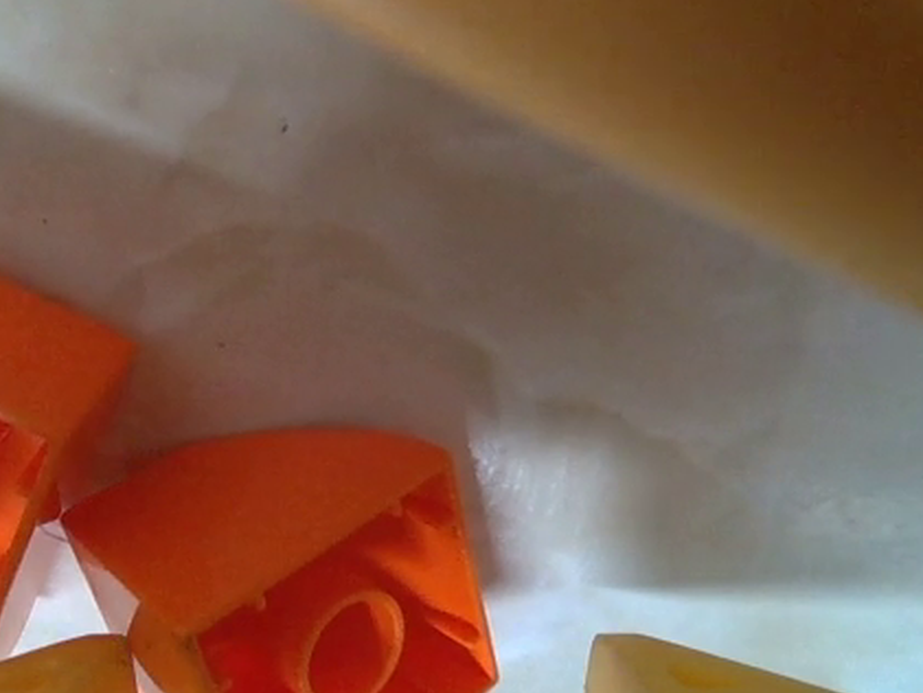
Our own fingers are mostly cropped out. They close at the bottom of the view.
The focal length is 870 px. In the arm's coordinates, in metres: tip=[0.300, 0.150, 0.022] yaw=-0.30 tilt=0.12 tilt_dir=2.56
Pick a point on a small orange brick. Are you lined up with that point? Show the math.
Small orange brick: pixel (290, 586)
Spot straight below the gripper: (361, 677)
Gap right in the image ≈ -0.006 m
Gap up in the image ≈ 0.017 m
Image right, in the arm's axes = (cos(yaw), sin(yaw)) = (cos(-0.30), sin(-0.30)) = (0.955, -0.296)
Image up, in the arm's axes = (-sin(yaw), cos(yaw)) = (0.296, 0.955)
Move = gap right * image right + gap up * image up = -0.006 * (0.955, -0.296) + 0.017 * (0.296, 0.955) = (-0.001, 0.018) m
Target = tip + move = (0.300, 0.150) + (-0.001, 0.018) = (0.299, 0.168) m
Distance to move = sqrt((-0.001)^2 + 0.018^2) = 0.018 m
Lined up (within 0.02 m)? 0.018 < 0.02, so yes
